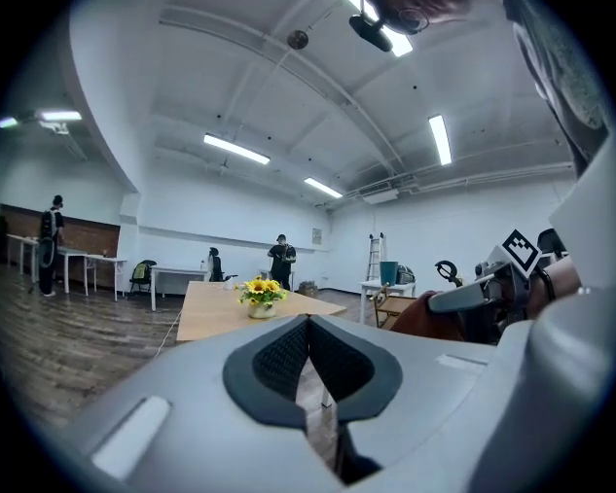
- Work out how far pixel 436,198 is from the camera's viewpoint. (in meters)
= 2.82
- Camera distance of pixel 357,143 in meters?
= 2.54
- I'd like the distance from the camera to pixel 306,287. (in meters)
= 4.27
- Relative to pixel 197,249, how far back does pixel 308,196 sit in meters?
= 1.47
- Checking: how far is pixel 322,230 from my camera right now in meters?
= 5.20
- How far does pixel 429,212 lie from the point of view of this shot in meters?
= 2.95
- How far are pixel 322,230 and pixel 429,212 from each other in meters?
= 3.35
- How far from pixel 436,198 is pixel 306,287 in meters?
= 4.24
